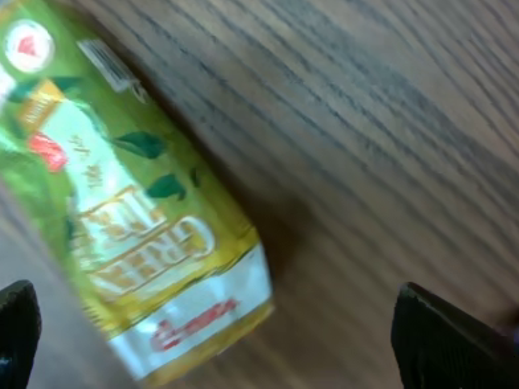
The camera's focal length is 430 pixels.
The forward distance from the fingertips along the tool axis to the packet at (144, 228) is 0.04 metres.
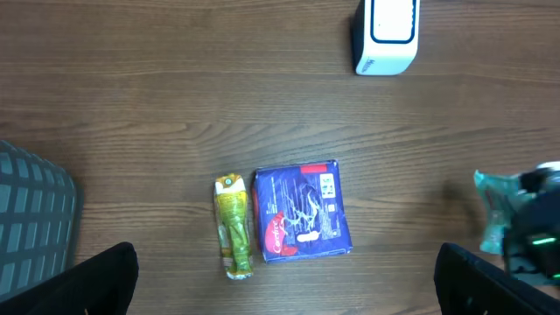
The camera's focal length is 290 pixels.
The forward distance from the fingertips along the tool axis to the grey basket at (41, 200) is 0.19 metres.
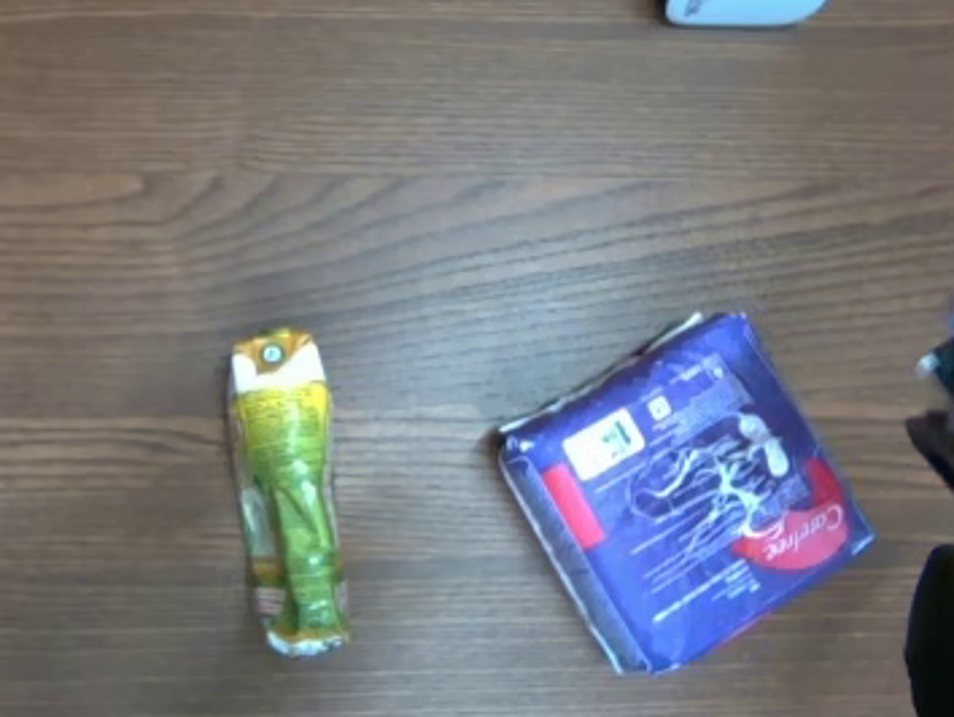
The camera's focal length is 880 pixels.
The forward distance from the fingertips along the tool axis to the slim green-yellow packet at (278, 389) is 0.25 metres.
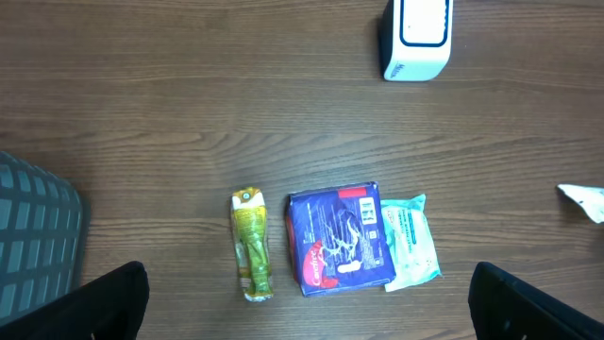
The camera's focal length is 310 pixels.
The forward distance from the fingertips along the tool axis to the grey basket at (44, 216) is 0.19 metres.
